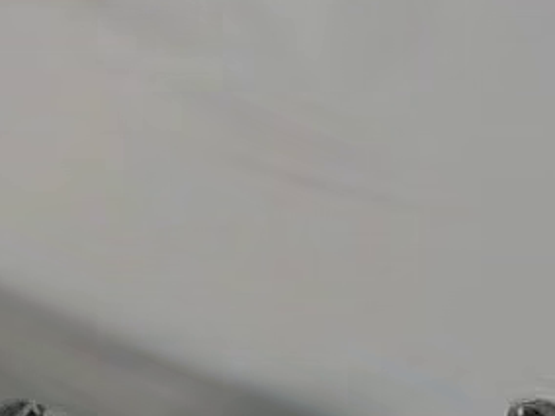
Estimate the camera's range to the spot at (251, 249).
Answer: approximately 25.6 cm
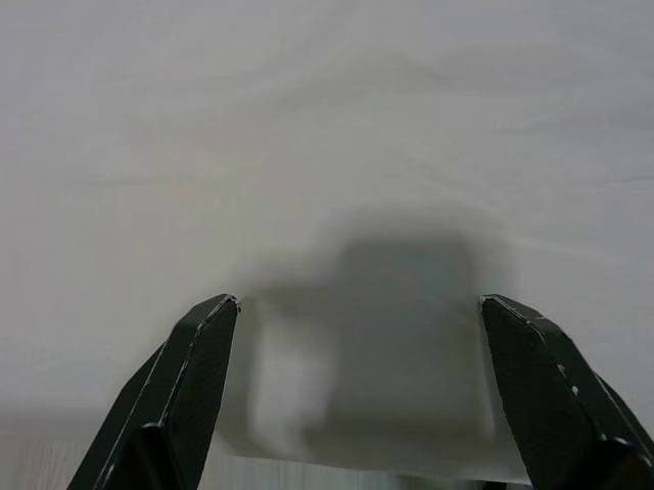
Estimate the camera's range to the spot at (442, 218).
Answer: approximately 12.3 cm
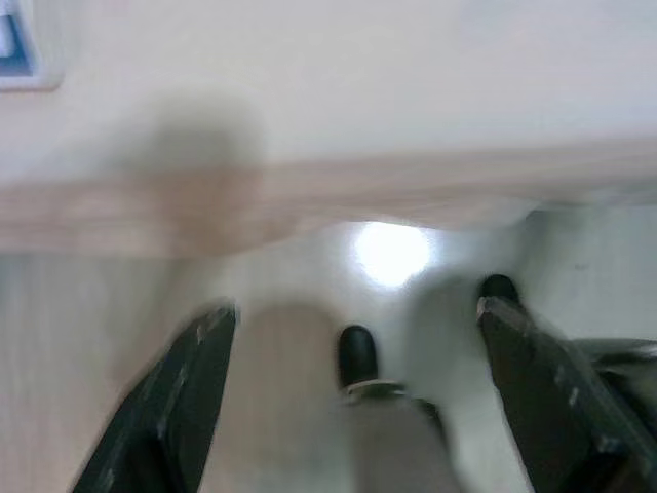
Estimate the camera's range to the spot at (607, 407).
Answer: approximately 6.7 cm
